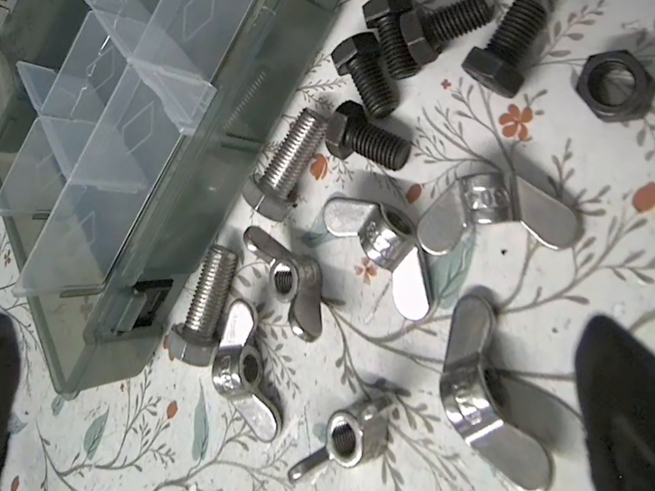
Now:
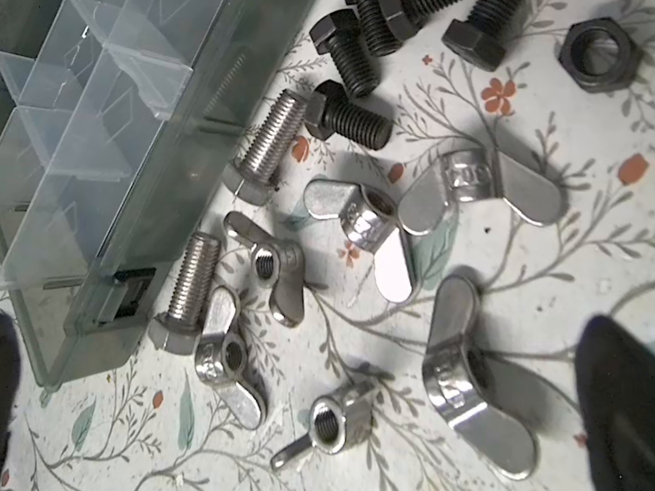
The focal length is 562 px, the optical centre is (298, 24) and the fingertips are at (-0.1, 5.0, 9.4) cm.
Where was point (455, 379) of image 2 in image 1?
[472, 396]
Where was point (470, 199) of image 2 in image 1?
[488, 221]
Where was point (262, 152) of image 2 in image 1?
[282, 168]
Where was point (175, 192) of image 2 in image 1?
[194, 205]
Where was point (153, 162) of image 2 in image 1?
[173, 176]
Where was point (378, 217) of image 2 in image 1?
[397, 237]
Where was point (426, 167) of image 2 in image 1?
[444, 189]
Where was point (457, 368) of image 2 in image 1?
[474, 386]
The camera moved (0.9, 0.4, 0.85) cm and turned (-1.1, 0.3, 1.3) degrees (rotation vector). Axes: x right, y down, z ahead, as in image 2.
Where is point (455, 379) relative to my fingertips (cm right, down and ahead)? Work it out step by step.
In image 1: (472, 396)
Lens distortion: small
Corrected for the turn = (472, 396) rotated by (1.1, -0.3, -1.3) degrees = (475, 376)
Disparity in x = 475 - 455 = 20 px
Pixels from centre = 475 - 298 = 177 px
Depth = (focal length * move right - pixels from centre * move ahead) / disparity = (562 * 0.9 - 177 * 0.85) / 20 = (505.8 - 150.45) / 20 = 355.35 / 20 = 17.8 cm
Right of the camera ≈ 5.0 cm
Down from the camera ≈ 10.5 cm
From the fingertips = (right, down, depth) - fingertips = (5.0, 10.5, 17.8) - (-0.1, 5.0, 9.4) = (5.1, 5.5, 8.4) cm
Between the fingers? no
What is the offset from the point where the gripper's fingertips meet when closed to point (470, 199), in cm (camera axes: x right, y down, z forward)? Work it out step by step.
In image 1: (488, 221)
Lens distortion: small
Corrected for the turn = (488, 221) rotated by (1.1, -0.3, -1.3) degrees = (488, 204)
Disparity in x = 488 - 470 = 18 px
Pixels from centre = 488 - 298 = 190 px
Depth = (focal length * move right - pixels from centre * move ahead) / disparity = (562 * 0.9 - 190 * 0.85) / 18 = (505.8 - 161.5) / 18 = 344.3 / 18 = 19.1 cm
Right of the camera ≈ 5.8 cm
Down from the camera ≈ 5.6 cm
From the fingertips = (right, down, depth) - fingertips = (5.8, 5.6, 19.1) - (-0.1, 5.0, 9.4) = (5.9, 0.6, 9.7) cm
Between the fingers? no
